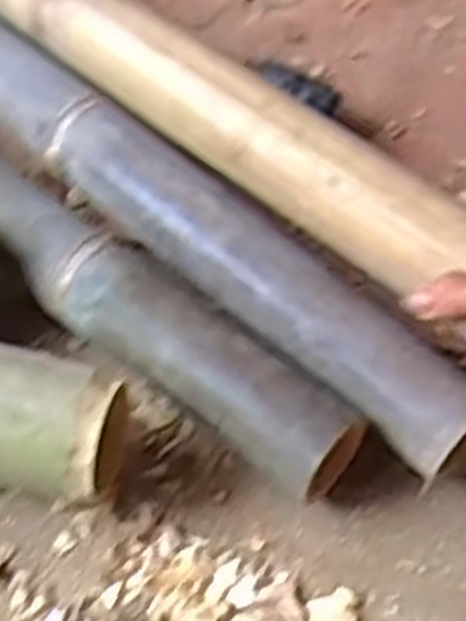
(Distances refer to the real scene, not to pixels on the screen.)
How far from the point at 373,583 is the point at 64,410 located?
0.192 metres

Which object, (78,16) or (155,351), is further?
(78,16)

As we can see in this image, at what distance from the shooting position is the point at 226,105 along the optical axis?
64.6 cm

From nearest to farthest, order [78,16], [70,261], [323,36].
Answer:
[70,261] < [78,16] < [323,36]

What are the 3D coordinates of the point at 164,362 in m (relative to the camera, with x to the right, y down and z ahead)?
(-0.038, 0.029, 0.598)

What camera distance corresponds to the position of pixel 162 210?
65.3cm

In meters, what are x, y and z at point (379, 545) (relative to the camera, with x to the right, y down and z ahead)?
(0.081, 0.129, 0.582)

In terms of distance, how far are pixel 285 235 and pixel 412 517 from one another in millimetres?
179

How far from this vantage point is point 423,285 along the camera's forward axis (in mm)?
574

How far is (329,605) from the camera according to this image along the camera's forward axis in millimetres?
559

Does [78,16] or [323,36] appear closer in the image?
[78,16]

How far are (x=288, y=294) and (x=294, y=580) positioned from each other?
0.162 m

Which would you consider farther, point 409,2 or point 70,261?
point 409,2

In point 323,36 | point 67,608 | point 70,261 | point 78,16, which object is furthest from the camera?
point 323,36

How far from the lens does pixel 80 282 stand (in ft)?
2.021

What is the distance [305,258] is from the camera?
0.628 meters

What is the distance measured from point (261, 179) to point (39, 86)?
0.171m

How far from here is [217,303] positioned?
62.5cm

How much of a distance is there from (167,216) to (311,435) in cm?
17.0

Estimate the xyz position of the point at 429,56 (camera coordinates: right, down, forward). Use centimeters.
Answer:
(13.9, -17.9, 80.8)

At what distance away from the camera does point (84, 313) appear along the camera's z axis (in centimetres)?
61.7

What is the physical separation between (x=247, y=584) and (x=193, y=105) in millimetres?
286

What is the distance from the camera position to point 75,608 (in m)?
0.550
